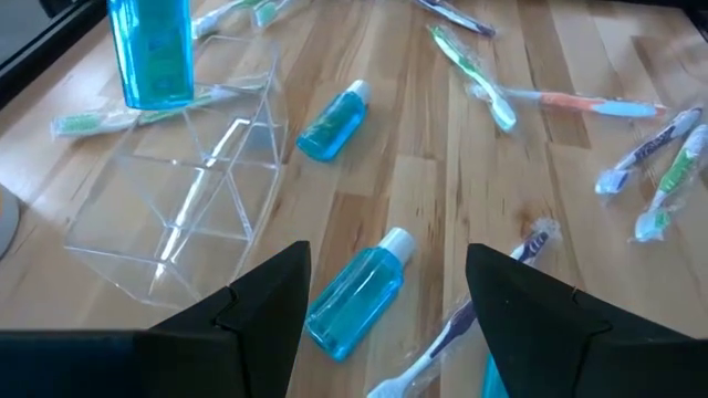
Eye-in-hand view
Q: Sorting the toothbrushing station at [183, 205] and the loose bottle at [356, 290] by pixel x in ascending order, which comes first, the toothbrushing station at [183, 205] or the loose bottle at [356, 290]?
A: the toothbrushing station
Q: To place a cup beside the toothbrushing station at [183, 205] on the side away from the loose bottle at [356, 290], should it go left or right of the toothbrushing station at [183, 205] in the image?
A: left
